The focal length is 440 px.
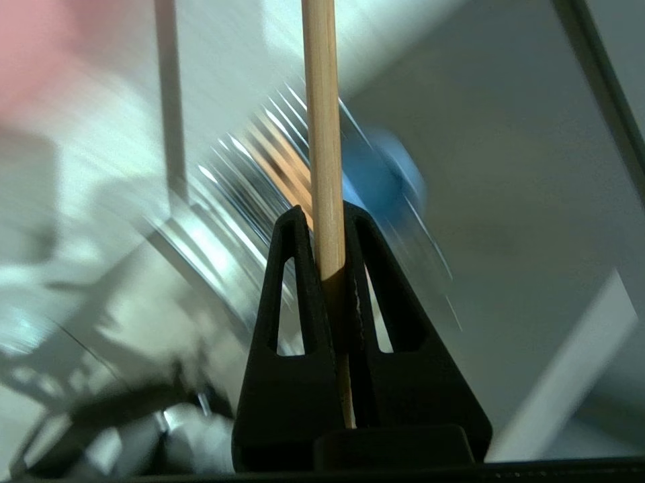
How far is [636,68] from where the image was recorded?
36.7 cm

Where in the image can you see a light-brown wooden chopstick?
(322,100)

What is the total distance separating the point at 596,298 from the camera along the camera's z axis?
522mm

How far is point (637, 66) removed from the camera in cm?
36.6

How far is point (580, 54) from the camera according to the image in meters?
0.380

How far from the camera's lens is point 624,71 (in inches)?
14.68

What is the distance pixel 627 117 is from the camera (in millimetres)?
394

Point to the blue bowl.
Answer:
(381,178)

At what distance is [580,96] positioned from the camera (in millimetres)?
402
